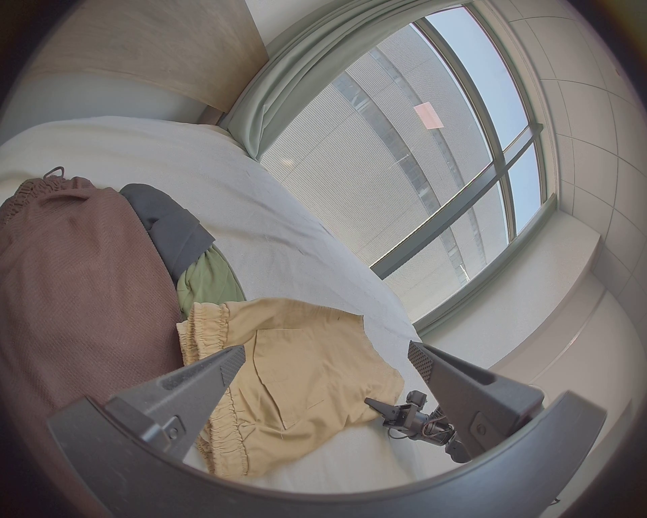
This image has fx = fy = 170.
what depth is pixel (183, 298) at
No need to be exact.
Approx. 16 cm
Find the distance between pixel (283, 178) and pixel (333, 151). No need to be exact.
Approx. 37 cm
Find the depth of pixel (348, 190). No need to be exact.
Approx. 117 cm
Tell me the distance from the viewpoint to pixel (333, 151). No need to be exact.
Approx. 102 cm
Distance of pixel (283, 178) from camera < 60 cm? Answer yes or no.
No
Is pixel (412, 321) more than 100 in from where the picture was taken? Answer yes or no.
No
